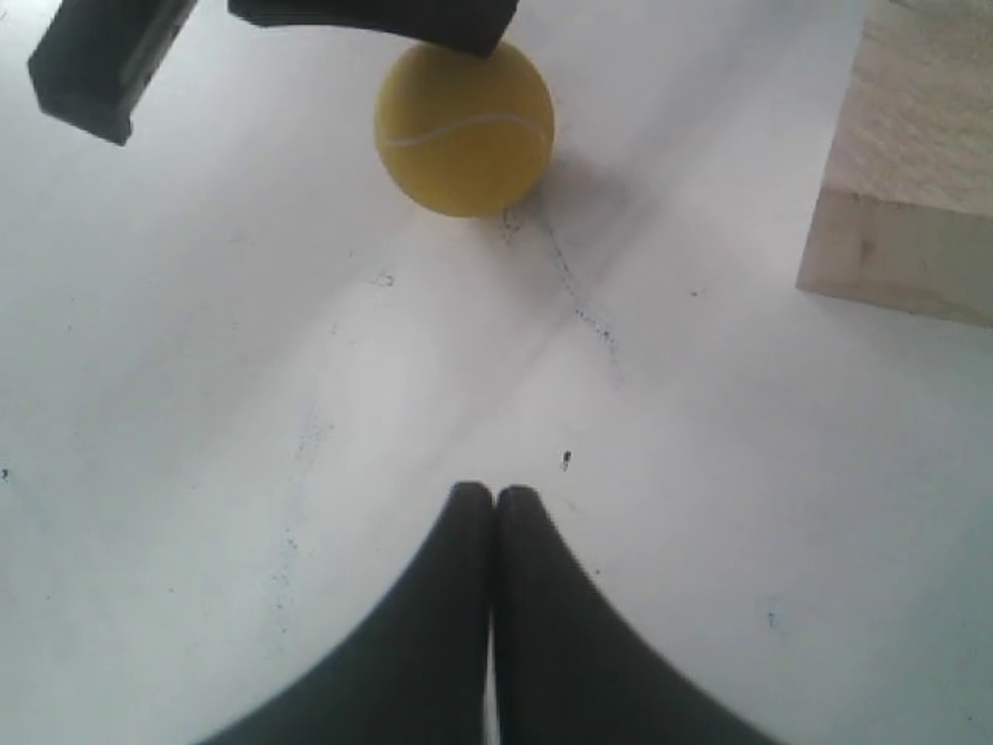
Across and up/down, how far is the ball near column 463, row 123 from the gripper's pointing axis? 0.7 cm to the left and 5.3 cm up
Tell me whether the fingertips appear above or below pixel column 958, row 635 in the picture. above
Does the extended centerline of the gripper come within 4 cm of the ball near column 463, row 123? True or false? false
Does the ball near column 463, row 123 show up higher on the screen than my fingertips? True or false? true
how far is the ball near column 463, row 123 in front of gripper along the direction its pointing 13.3 cm
